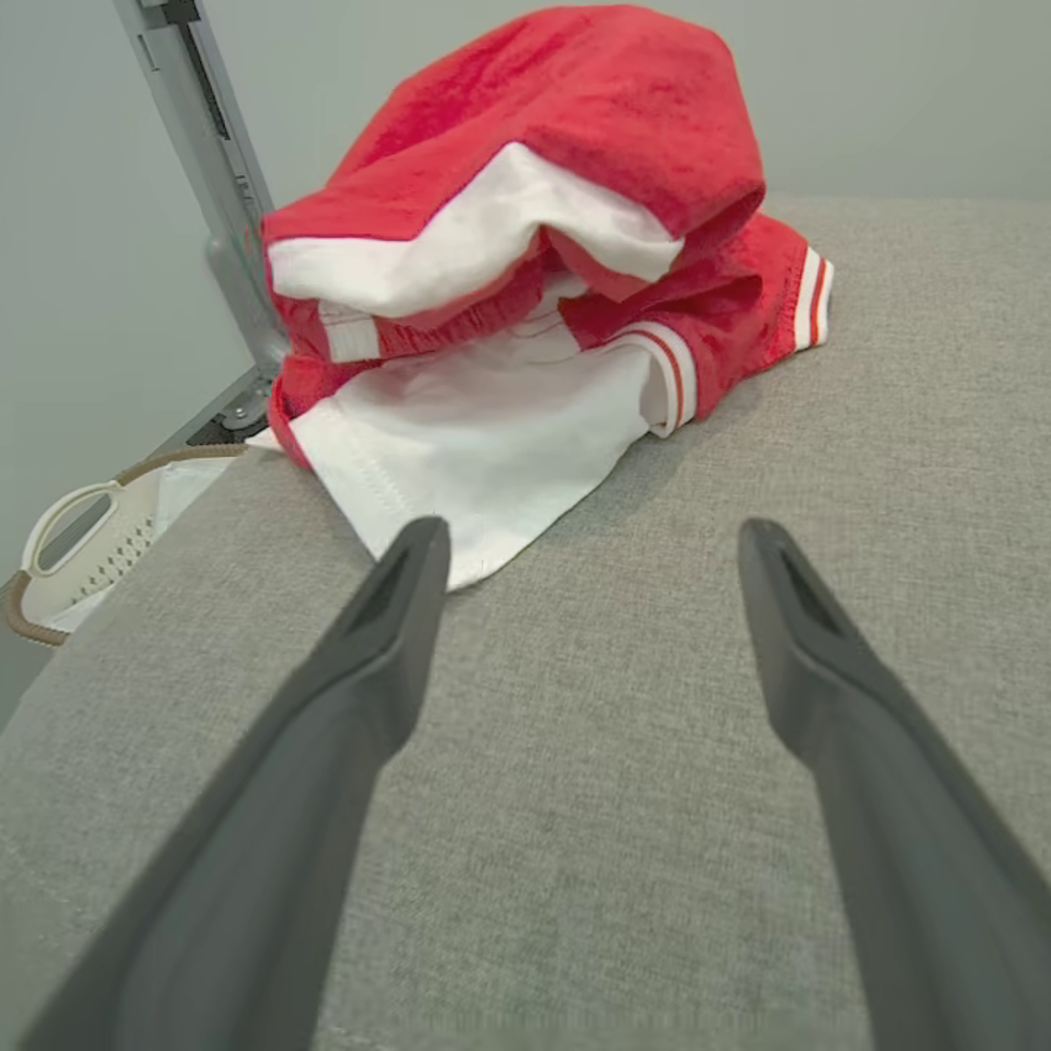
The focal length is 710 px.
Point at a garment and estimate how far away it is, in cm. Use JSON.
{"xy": [571, 337], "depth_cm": 24.9}
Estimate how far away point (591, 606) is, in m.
0.213
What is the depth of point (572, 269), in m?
0.190
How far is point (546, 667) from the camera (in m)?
0.202
